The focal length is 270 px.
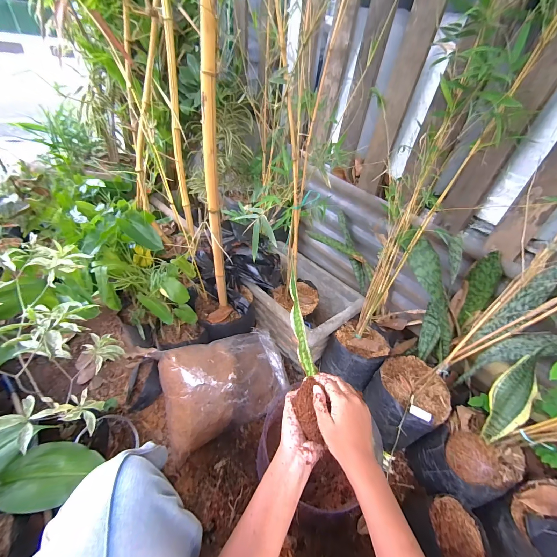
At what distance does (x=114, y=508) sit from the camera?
274 millimetres

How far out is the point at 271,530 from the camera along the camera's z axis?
35.3cm

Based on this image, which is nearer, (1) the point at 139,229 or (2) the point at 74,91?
(1) the point at 139,229

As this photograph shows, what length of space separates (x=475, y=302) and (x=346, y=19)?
0.88 metres

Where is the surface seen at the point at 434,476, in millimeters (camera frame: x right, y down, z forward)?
(384, 488, 677)

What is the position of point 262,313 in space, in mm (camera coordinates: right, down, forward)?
(-59, 129, 997)

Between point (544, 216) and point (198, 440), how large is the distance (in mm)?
964

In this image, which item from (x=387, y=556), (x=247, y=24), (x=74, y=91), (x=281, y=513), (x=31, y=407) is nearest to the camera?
(x=387, y=556)

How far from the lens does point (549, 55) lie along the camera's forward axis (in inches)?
20.13

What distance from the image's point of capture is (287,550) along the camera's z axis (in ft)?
1.96

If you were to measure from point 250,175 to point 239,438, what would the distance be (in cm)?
96.2

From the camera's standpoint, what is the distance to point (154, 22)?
821mm

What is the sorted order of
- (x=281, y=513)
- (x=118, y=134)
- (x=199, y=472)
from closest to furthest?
(x=281, y=513), (x=199, y=472), (x=118, y=134)

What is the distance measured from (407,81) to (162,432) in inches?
44.36

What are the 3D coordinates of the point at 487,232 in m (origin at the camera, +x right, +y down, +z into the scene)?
(0.545, -0.119, 0.715)

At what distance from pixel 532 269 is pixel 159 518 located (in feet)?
2.13

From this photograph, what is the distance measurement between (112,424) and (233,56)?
4.458 feet

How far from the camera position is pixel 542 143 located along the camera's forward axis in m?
0.59

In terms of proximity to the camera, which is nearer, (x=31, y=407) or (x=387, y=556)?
(x=387, y=556)

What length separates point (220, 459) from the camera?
71.9 cm

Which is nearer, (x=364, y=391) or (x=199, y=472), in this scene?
(x=199, y=472)

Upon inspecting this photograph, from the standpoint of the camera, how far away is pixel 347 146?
2.913 ft

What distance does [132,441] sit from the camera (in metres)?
0.72
